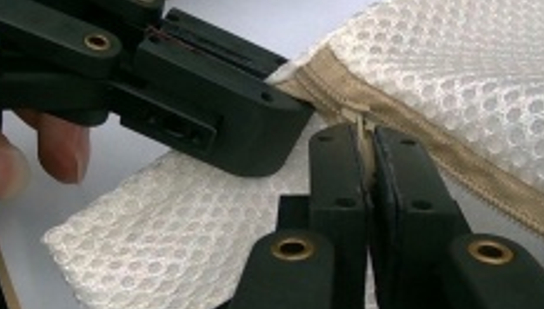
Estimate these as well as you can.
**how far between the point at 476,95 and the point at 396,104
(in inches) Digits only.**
0.7

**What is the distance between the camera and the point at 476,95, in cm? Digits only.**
9.8

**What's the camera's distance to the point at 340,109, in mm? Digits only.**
122

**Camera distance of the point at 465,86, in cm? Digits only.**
10.0

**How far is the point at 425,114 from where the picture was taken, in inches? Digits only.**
4.1

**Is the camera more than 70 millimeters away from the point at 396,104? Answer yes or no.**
Yes

